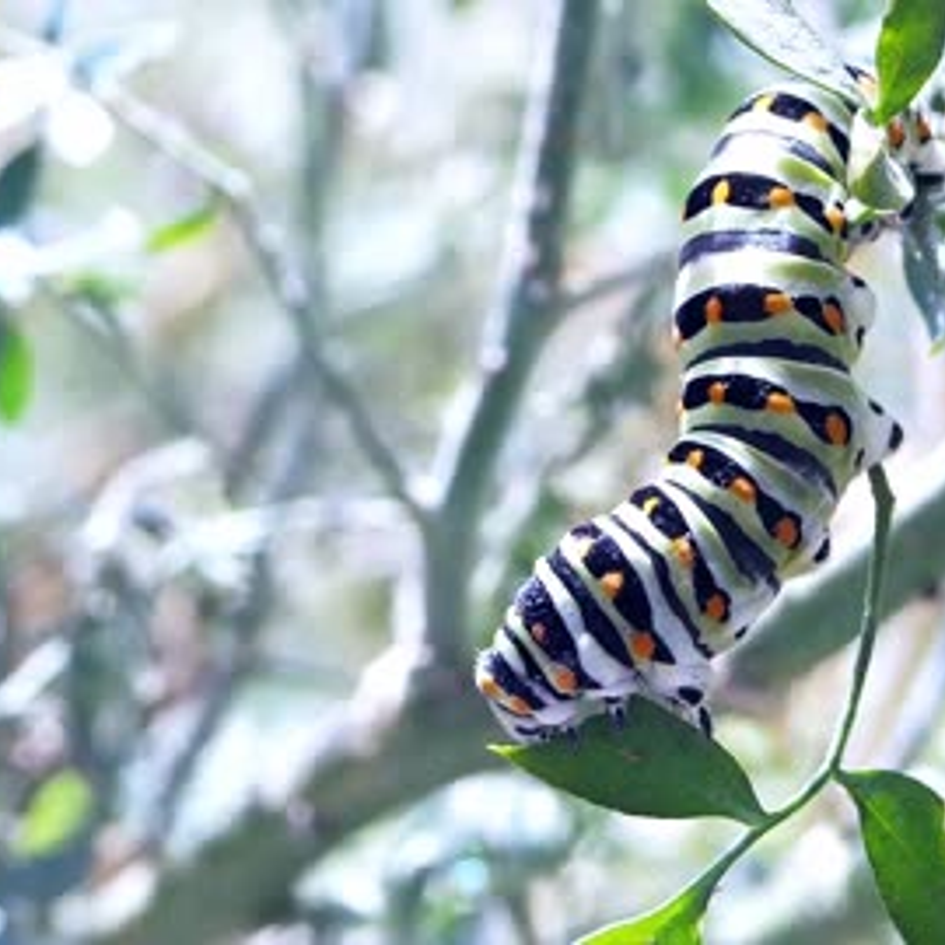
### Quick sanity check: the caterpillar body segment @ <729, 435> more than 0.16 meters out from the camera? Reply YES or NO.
YES

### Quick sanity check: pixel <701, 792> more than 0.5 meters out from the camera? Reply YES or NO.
NO

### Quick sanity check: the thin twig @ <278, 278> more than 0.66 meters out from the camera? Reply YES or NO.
NO

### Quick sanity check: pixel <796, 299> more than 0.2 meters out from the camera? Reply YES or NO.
YES

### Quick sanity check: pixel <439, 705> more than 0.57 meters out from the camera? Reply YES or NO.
NO

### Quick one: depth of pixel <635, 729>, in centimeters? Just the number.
22.2

